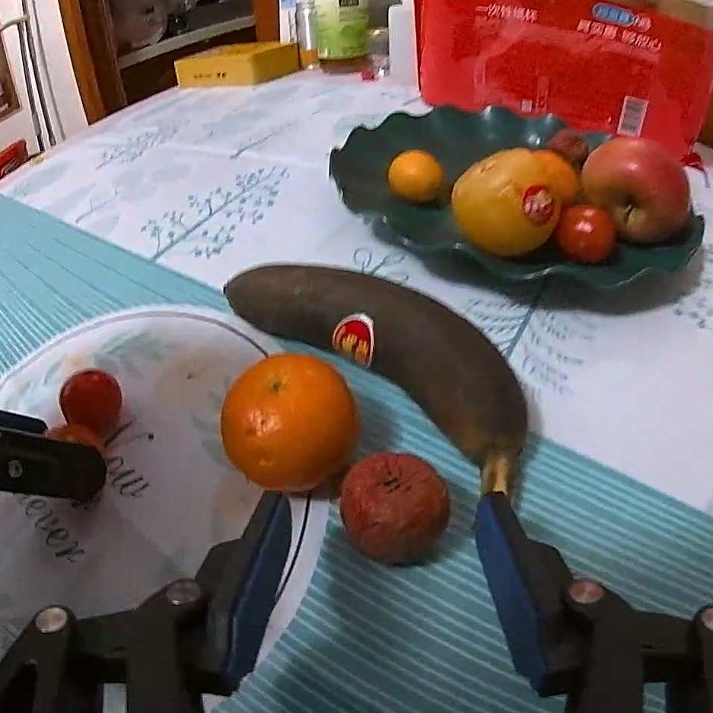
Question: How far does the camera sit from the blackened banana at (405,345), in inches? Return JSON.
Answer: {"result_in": 6}

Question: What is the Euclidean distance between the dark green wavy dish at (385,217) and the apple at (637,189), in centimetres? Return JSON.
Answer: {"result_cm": 14}

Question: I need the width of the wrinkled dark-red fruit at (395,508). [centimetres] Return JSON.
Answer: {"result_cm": 3}

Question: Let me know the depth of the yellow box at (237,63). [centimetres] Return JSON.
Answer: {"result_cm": 51}

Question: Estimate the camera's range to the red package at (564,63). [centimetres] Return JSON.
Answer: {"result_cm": 31}

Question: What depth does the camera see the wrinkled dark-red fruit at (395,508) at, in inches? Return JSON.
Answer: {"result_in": 5}

